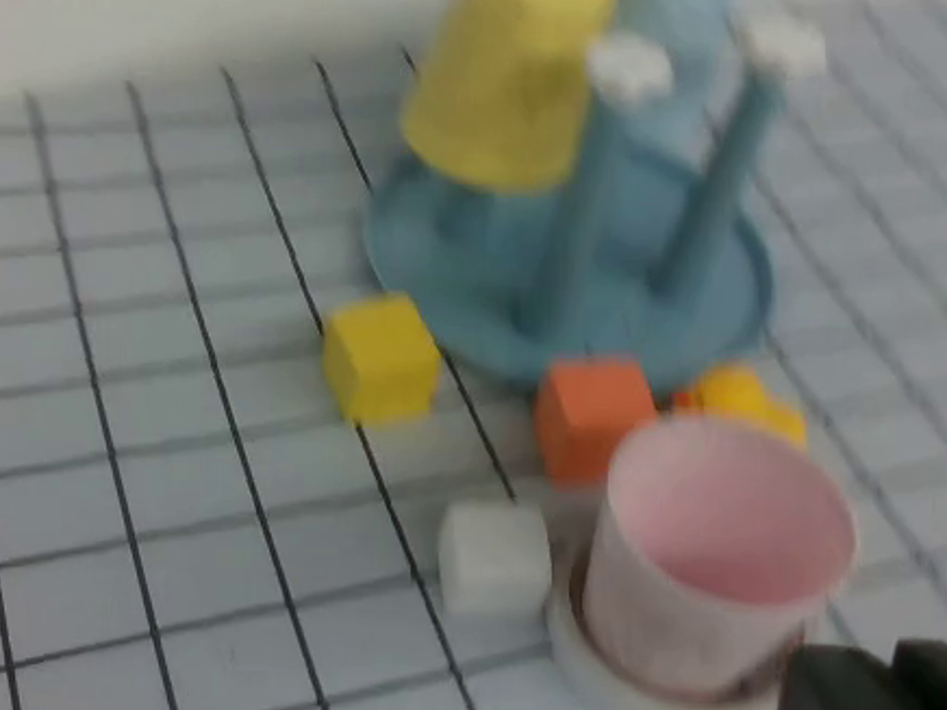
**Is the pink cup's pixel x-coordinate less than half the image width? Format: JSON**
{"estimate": "no"}

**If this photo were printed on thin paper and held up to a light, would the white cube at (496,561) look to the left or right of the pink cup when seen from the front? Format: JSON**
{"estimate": "left"}

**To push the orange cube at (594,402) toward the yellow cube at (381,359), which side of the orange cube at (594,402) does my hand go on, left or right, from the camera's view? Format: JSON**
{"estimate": "right"}

